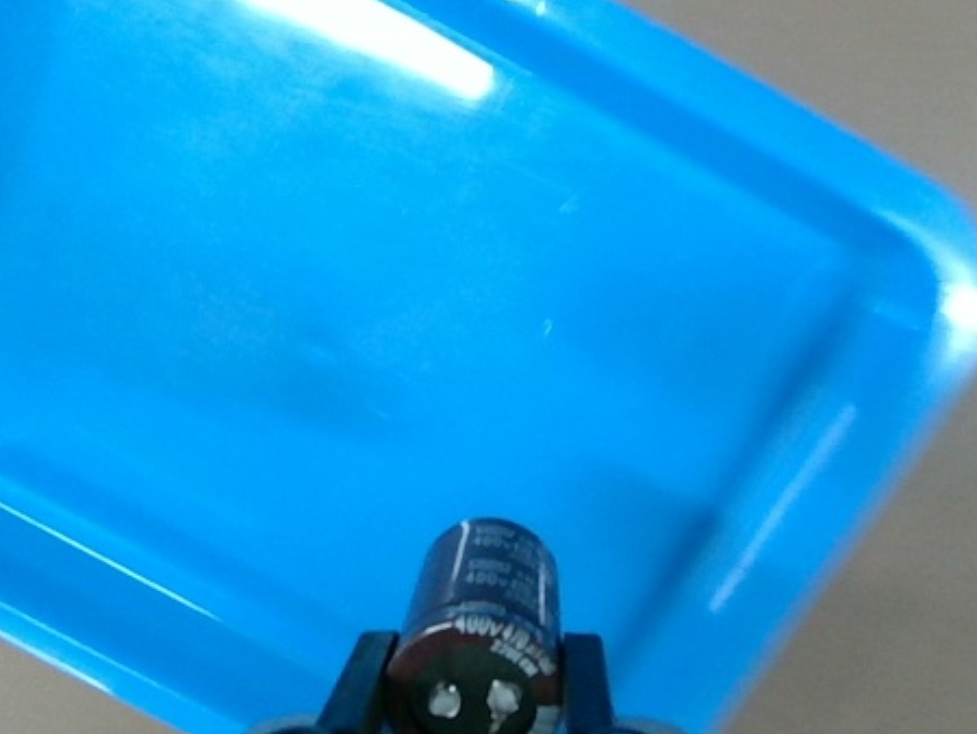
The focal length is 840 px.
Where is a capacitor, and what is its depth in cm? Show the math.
Position in the image: (474, 641)
Opposite edges: (398, 646), (559, 646)
Apparent span = 559 - 398 = 161 px
Actual span ≈ 2.8 cm
Distance = focal length * actual span / apparent span = 840 * 2.8 / 161 = 14.6 cm
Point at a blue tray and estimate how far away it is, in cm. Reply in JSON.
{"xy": [265, 300], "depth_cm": 27.2}
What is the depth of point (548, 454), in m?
0.278
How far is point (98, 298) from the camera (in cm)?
27.7
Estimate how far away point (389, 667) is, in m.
0.142
